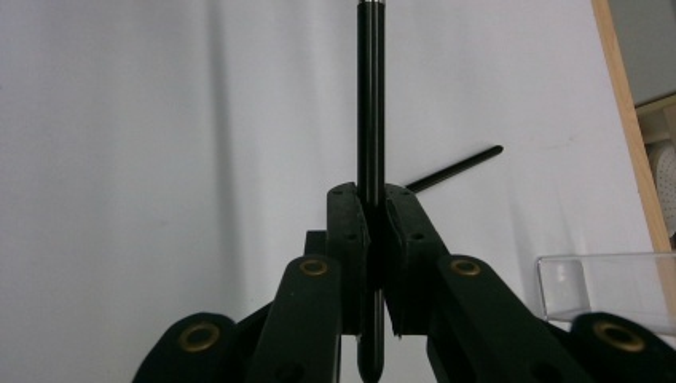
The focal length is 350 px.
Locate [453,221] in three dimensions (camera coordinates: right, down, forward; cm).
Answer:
(7.7, 1.9, 22.9)

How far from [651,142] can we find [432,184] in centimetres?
194.3

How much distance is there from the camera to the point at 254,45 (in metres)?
0.187

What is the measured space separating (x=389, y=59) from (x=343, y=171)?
8.9 centimetres

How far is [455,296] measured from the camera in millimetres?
61

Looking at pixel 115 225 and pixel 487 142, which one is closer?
pixel 115 225

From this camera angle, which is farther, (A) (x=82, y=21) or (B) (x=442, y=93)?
(B) (x=442, y=93)

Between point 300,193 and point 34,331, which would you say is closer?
point 34,331

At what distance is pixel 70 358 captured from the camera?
0.129 meters

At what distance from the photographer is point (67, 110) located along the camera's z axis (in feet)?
0.470

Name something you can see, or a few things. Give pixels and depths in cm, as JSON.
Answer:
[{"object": "makeup brush", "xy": [369, 96], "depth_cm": 8.6}]

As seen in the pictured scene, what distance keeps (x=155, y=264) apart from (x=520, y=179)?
0.255 metres

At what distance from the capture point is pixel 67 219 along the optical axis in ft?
0.447

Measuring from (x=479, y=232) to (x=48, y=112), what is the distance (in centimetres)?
24.4

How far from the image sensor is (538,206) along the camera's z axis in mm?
271

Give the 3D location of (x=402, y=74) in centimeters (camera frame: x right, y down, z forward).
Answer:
(4.5, -8.0, 23.3)

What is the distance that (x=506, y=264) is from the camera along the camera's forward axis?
243 millimetres

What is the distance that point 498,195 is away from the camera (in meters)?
0.253
